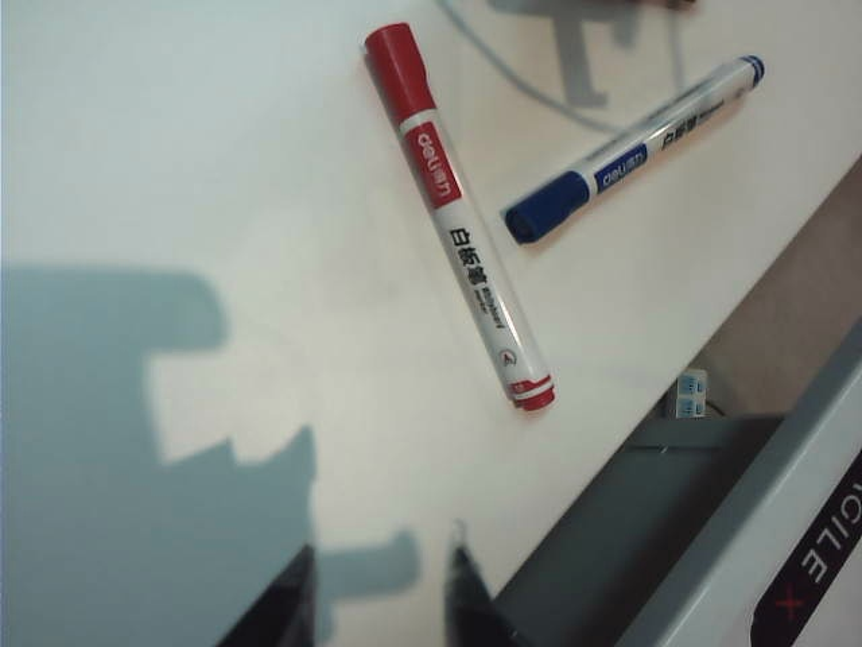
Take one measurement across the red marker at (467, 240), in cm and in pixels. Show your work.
True size ~ 14.3 cm
Edges: (381, 27), (535, 408)
Size in pixels = sqrt((535 - 381)**2 + (408 - 27)**2) = 411 px
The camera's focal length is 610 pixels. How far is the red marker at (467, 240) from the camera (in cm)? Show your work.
Depth = focal length * true size / size in pixels = 610 * 14.3 / 411 = 21.2 cm
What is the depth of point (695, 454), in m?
0.529
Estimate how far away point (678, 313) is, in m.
0.260
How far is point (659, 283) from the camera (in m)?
0.257
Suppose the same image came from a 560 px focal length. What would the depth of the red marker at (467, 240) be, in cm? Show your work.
Depth = focal length * true size / size in pixels = 560 * 14.3 / 411 = 19.5 cm
